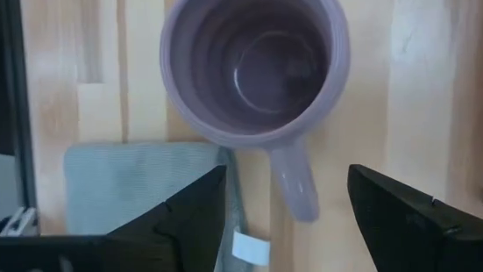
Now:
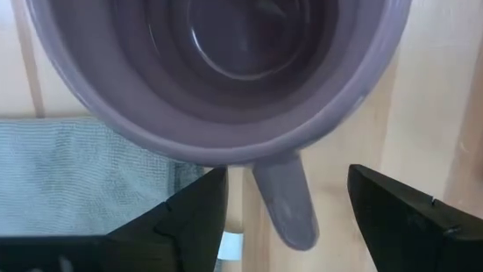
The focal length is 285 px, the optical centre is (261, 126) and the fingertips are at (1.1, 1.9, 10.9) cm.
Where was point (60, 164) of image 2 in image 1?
[136, 177]
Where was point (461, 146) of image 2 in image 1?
[452, 169]
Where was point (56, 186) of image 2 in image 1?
[131, 194]
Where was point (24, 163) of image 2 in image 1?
[111, 176]
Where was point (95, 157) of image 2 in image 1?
[162, 172]
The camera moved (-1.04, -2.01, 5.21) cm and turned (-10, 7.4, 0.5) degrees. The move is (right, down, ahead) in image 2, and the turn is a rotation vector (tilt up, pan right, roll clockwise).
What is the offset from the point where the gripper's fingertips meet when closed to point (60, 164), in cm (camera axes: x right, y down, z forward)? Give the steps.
Same point in image 1: (136, 177)
Lens distortion: small
With the camera's turn undone = (136, 177) rotated by (10, -7.4, -0.5) degrees = (92, 130)
Disparity in y = 130 - 164 = -34 px
Pixels from centre = 130 - 126 = 4 px
Depth = (focal length * move down - pixels from centre * move ahead) / disparity = (285 * (-2.01) - 4 * 5.21) / (-34) = (-572.85 - 20.84) / (-34) = -593.69 / (-34) = 17.5 cm
Right of the camera ~ -12.5 cm
Down from the camera ~ 2.4 cm
Offset = (right, down, depth) - fingertips = (-12.5, 2.4, 17.5) - (1.1, 1.9, 10.9) = (-13.6, 0.5, 6.6) cm
Between the fingers? no
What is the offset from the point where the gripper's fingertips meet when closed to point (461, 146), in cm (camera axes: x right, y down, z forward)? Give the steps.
Same point in image 1: (452, 169)
Lens distortion: small
With the camera's turn undone = (452, 169) rotated by (10, -7.4, -0.5) degrees = (401, 116)
Disparity in x = 401 - 461 = -60 px
Pixels from centre = 401 - 261 = 140 px
Depth = (focal length * move right - pixels from centre * move ahead) / disparity = (285 * (-1.04) - 140 * 5.21) / (-60) = (-296.4 - 729.4) / (-60) = -1025.8 / (-60) = 17.1 cm
Right of the camera ~ 12.2 cm
Down from the camera ~ 1.2 cm
Offset = (right, down, depth) - fingertips = (12.2, 1.2, 17.1) - (1.1, 1.9, 10.9) = (11.1, -0.7, 6.2) cm
Between the fingers? no
